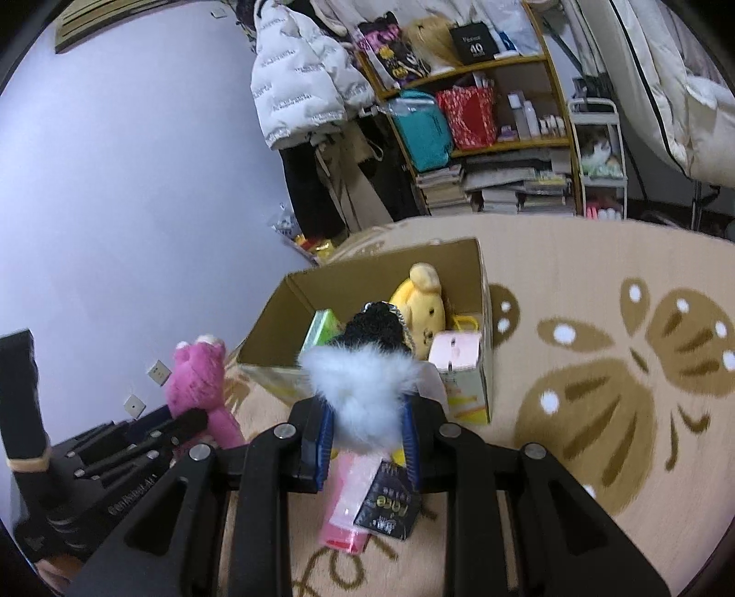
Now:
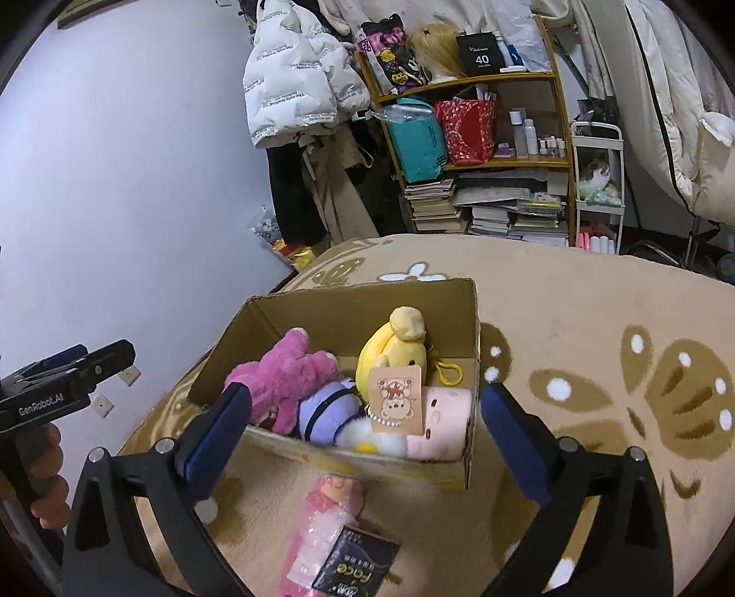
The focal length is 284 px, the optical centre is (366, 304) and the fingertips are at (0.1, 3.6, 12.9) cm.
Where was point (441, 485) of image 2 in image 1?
[466, 416]
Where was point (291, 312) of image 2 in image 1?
[322, 283]
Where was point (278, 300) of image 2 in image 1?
[311, 273]
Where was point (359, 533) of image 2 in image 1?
[395, 466]
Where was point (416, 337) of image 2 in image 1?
[434, 289]
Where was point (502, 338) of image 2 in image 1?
[510, 294]
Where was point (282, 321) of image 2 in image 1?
[315, 292]
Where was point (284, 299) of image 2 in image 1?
[317, 272]
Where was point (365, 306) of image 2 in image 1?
[388, 268]
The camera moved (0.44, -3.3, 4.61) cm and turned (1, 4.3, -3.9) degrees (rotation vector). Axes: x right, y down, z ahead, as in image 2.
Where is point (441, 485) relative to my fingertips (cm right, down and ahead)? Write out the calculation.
Match in image 1: (466, 416)
Lens distortion: too large to triangulate
Estimated depth ≈ 18.1 cm
Right of the camera ≈ 5.8 cm
Down from the camera ≈ 13.9 cm
From the fingertips = (right, down, depth) - fingertips = (5.8, 13.9, 18.1) - (0.1, 3.6, 12.9) = (5.7, 10.3, 5.2) cm
If I closed now, would that point be between the fingertips? no
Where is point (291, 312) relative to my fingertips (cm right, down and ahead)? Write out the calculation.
Match in image 1: (322, 283)
Lens distortion: small
With the camera's turn undone = (322, 283) rotated by (-1, -4.3, 3.9) degrees = (301, 284)
Disparity in y = 284 - 312 = -28 px
Pixels from centre = 284 - 304 = -20 px
Depth = (focal length * move down - pixels from centre * move ahead) / disparity = (284 * (-3.3) - (-20) * 4.61) / (-28) = (-937.2 - (-92.2)) / (-28) = -845 / (-28) = 30.2 cm
Right of the camera ≈ -8.3 cm
Down from the camera ≈ 0.8 cm
From the fingertips = (right, down, depth) - fingertips = (-8.3, 0.8, 30.2) - (0.1, 3.6, 12.9) = (-8.4, -2.8, 17.3) cm
If I closed now, would that point be between the fingertips? no
